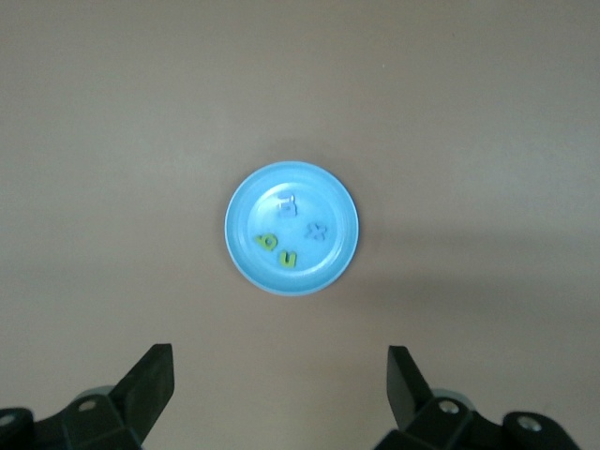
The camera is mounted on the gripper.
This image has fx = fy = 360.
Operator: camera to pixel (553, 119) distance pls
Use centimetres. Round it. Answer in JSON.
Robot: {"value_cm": 54}
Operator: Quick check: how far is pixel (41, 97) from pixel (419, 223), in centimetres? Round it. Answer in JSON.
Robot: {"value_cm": 62}
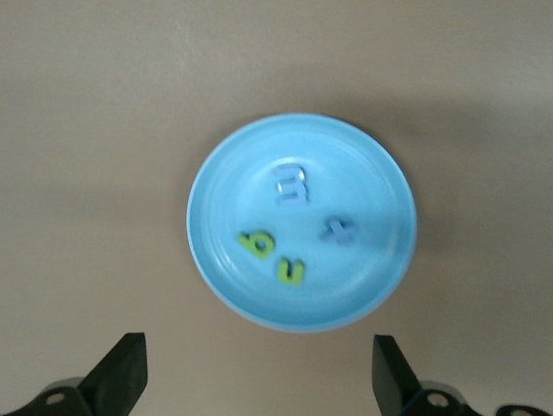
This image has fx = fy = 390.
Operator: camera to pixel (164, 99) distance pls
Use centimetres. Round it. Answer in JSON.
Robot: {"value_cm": 34}
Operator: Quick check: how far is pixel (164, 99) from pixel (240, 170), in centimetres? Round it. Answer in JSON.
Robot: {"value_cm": 9}
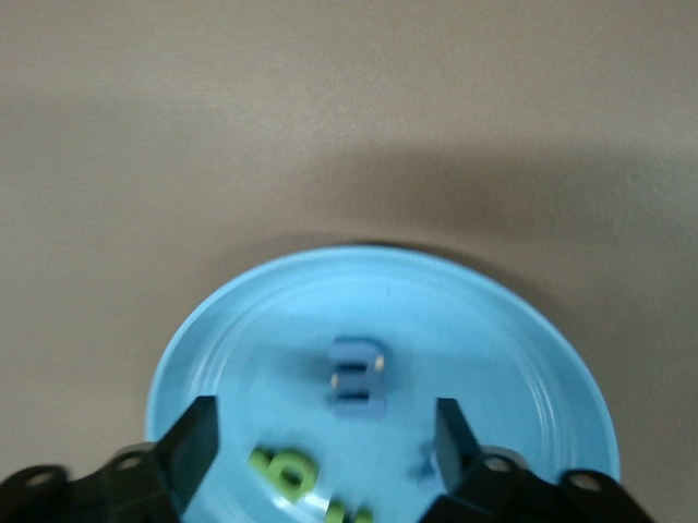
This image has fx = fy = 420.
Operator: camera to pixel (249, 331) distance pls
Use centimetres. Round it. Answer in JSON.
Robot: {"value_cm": 19}
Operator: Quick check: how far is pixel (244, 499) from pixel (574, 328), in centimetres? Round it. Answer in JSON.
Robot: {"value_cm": 18}
